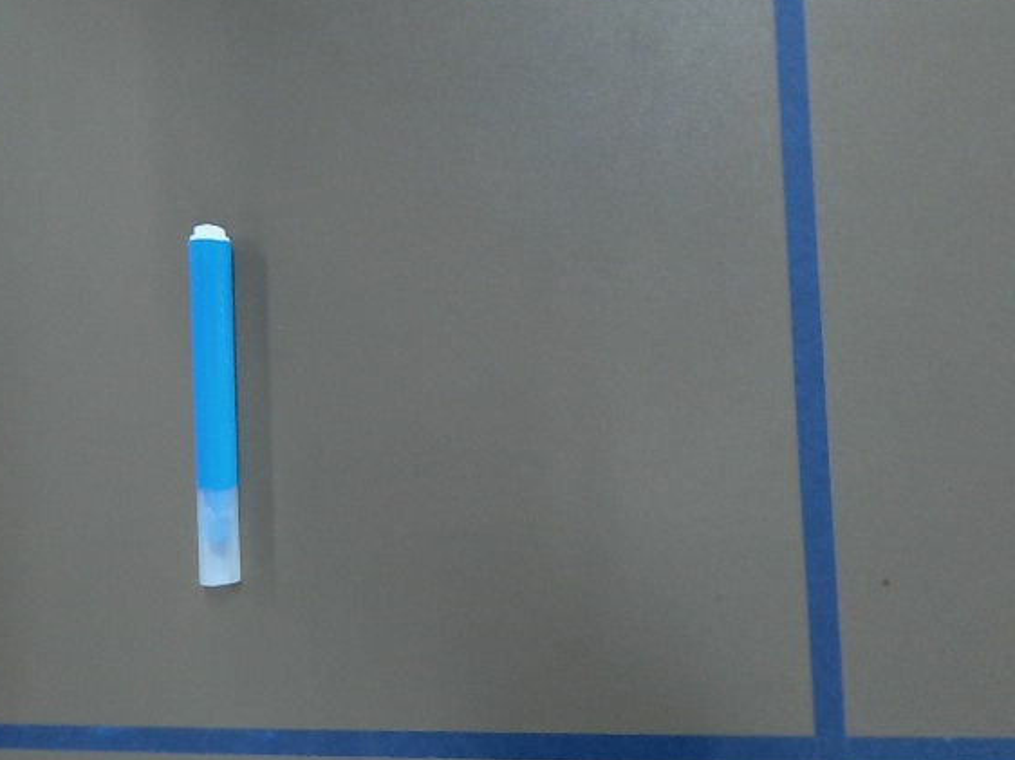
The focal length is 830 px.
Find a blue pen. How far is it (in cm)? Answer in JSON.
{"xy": [210, 250], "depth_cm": 31.2}
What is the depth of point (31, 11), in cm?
34.1
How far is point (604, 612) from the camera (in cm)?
29.9
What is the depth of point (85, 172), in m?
0.335
